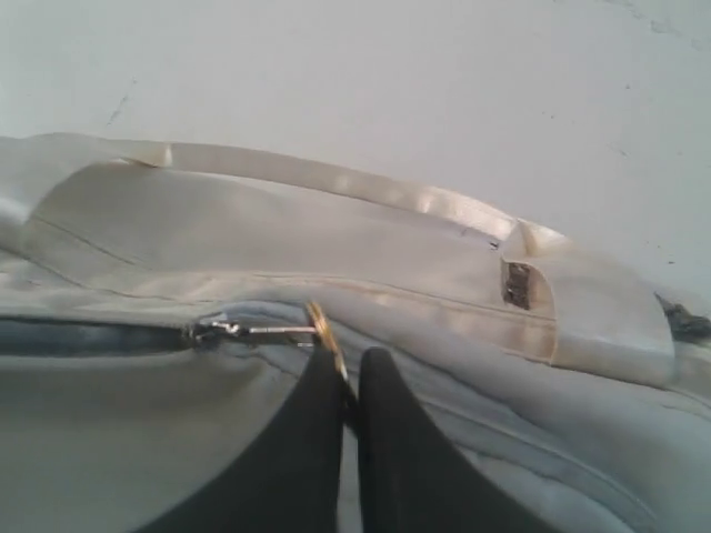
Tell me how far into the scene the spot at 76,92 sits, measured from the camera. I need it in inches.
Measured from the camera, the spot at 76,92 is 17.1 inches away.

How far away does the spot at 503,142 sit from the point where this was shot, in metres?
In camera coordinates, the spot at 503,142 has a depth of 0.374 metres.

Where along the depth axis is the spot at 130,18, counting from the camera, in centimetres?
The z-distance from the camera to the spot at 130,18 is 44.7 centimetres.

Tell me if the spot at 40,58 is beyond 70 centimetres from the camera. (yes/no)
No.

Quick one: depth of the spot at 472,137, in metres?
The camera sees the spot at 472,137 at a depth of 0.378 metres.

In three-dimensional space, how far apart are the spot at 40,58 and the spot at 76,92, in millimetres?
The Euclidean distance from the spot at 40,58 to the spot at 76,92 measures 50 millimetres.

